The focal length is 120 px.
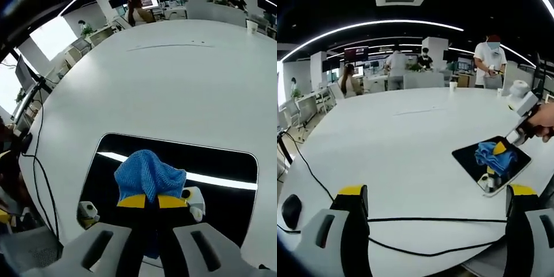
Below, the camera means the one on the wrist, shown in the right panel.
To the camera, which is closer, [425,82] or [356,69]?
[425,82]

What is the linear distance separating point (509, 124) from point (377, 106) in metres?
0.78

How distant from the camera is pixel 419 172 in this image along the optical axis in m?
0.29

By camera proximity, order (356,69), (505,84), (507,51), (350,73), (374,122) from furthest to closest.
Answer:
(507,51) → (356,69) → (350,73) → (505,84) → (374,122)

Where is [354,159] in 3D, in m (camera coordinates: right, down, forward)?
(-0.191, 0.062, 0.342)

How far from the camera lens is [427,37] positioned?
4064 mm

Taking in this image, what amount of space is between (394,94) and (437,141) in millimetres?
811

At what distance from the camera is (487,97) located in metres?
0.91

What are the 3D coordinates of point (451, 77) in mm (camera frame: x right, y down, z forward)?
(1047, -1926, 3348)

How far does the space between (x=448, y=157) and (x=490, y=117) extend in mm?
400

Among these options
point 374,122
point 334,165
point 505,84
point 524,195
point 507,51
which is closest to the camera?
point 524,195

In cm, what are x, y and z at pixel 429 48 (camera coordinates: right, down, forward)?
(45.4, -396.8, 432.4)

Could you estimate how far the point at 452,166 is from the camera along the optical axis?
11.48 inches

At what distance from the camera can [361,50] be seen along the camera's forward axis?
206.0 cm

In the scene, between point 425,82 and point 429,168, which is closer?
point 429,168

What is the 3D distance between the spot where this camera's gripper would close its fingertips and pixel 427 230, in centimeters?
12.0

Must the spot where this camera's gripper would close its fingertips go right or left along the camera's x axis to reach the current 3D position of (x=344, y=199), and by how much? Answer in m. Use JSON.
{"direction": "left", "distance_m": 0.078}

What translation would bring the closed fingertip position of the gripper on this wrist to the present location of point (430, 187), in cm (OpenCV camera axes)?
(1.2, 5.6, 12.5)

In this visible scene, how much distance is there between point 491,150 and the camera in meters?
0.28

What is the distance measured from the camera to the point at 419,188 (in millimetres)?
247

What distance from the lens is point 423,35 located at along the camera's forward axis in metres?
4.09

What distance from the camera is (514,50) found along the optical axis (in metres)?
2.93

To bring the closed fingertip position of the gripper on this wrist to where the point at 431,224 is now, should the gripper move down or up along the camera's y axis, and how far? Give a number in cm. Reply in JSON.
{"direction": "down", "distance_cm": 10.4}

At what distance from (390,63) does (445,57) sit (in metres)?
2.82

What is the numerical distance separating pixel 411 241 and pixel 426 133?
0.34 meters

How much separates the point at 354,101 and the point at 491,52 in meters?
1.83

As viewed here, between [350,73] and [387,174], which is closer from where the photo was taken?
[387,174]
